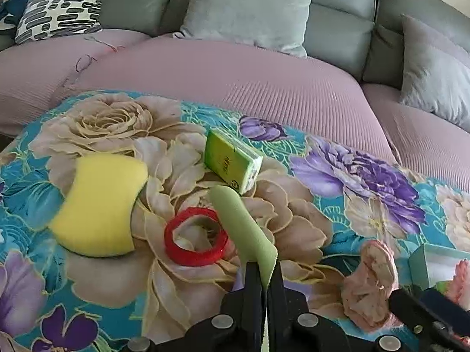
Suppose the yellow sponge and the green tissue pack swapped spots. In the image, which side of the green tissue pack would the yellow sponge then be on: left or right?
Right
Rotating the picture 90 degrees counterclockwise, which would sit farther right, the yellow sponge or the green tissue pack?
The yellow sponge
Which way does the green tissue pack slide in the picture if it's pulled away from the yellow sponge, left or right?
Right
